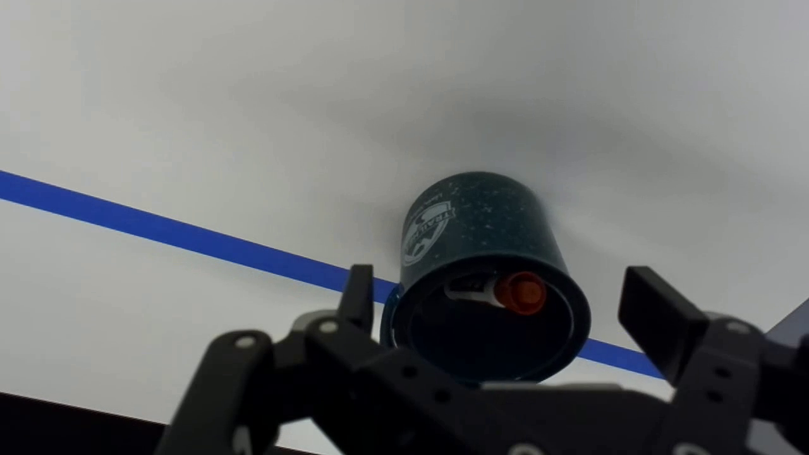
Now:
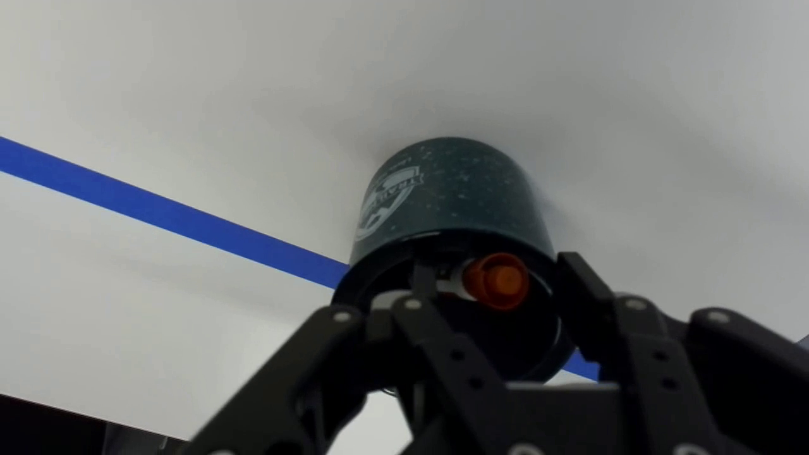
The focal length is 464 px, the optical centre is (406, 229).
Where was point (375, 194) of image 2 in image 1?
[416, 226]
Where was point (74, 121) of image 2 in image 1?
[162, 181]
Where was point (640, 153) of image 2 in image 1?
[633, 171]
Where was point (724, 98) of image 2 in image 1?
[700, 122]
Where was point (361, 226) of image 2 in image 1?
[408, 253]
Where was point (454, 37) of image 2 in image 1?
[470, 93]
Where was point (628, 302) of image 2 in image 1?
on the gripper
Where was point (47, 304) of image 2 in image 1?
[135, 331]
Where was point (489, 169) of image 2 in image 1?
[507, 197]
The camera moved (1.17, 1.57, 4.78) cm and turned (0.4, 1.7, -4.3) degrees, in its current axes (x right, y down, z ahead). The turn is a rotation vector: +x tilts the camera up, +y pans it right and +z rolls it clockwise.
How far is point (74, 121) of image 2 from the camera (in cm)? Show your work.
Match in image 1: (162, 181)
Lens distortion: small
Without the rotation = (162, 181) rotated by (-0.4, -1.7, 4.3) degrees = (149, 165)
Disparity in x = 149 − 74 = 75 px
Pixels from centre = 149 − 406 = -257 px
Depth = (focal length × move right − pixels from centre × move ahead) ÷ disparity = (464 × 1.17 − (-257) × 4.78) ÷ 75 = (542.88 − (-1228.46)) ÷ 75 = 1771.34 ÷ 75 = 23.6 cm
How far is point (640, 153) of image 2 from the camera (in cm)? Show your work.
Match in image 1: (633, 171)
Lens distortion: small
Without the rotation = (633, 171) rotated by (-0.4, -1.7, 4.3) degrees = (620, 191)
Disparity in y = 191 − 153 = 38 px
Pixels from centre = 191 − 229 = -38 px
Depth = (focal length × move down − pixels from centre × move ahead) ÷ disparity = (464 × 1.57 − (-38) × 4.78) ÷ 38 = (728.48 − (-181.64)) ÷ 38 = 910.12 ÷ 38 = 24.0 cm
